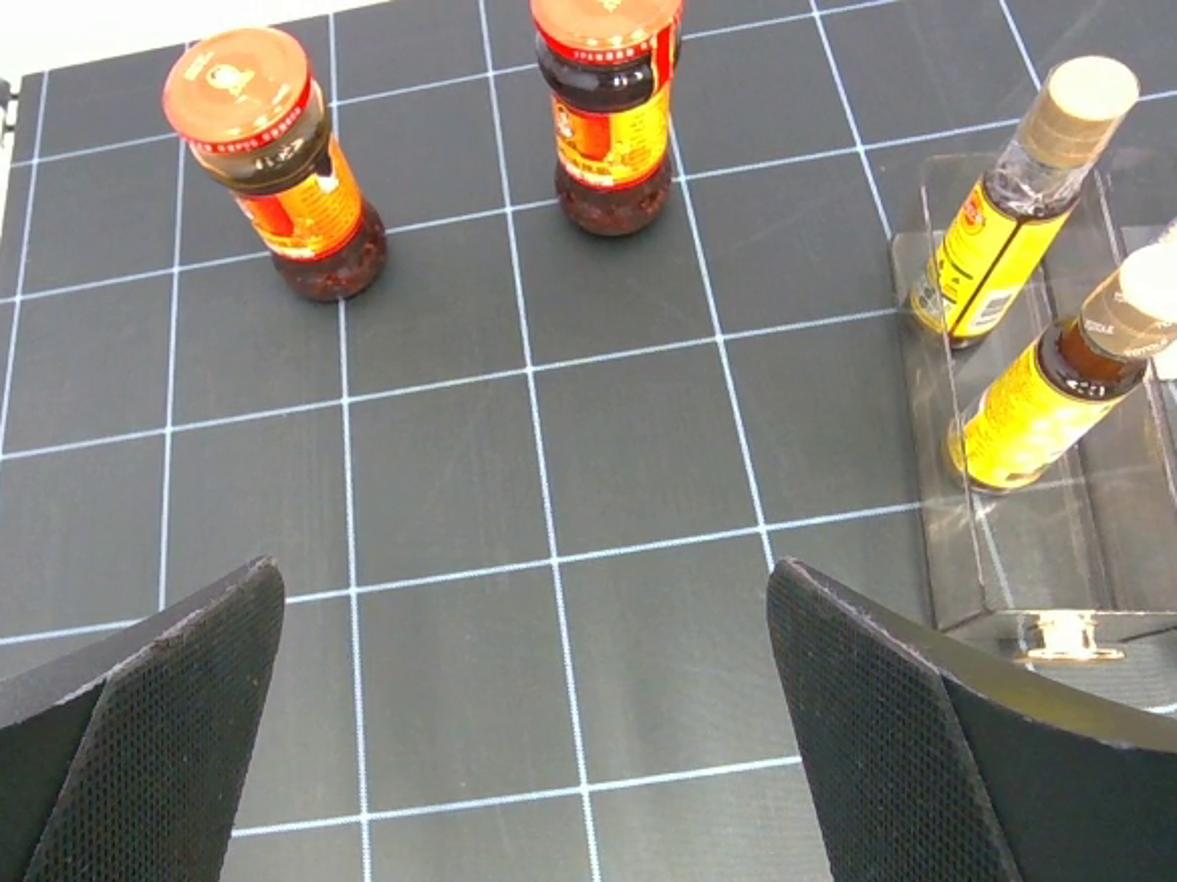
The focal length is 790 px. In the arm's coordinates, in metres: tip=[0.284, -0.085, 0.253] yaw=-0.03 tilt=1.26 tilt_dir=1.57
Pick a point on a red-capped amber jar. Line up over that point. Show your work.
Red-capped amber jar: pixel (242, 91)
Where the gripper would land: (586, 715)
Error right in the image ≈ -0.134 m
Error up in the image ≈ 0.249 m
Image right, in the arm's axes = (cos(yaw), sin(yaw)) = (cos(-0.03), sin(-0.03)) = (1.000, -0.030)
Image up, in the arm's axes = (-sin(yaw), cos(yaw)) = (0.030, 1.000)
Move = error right * image right + error up * image up = -0.134 * (1.000, -0.030) + 0.249 * (0.030, 1.000) = (-0.127, 0.253) m
Target = tip + move = (0.284, -0.085) + (-0.127, 0.253) = (0.157, 0.168) m
Length of the move = sqrt((-0.127)^2 + 0.253^2) = 0.283 m
Lined up already (within 0.02 m)? 0.283 >= 0.02, so no
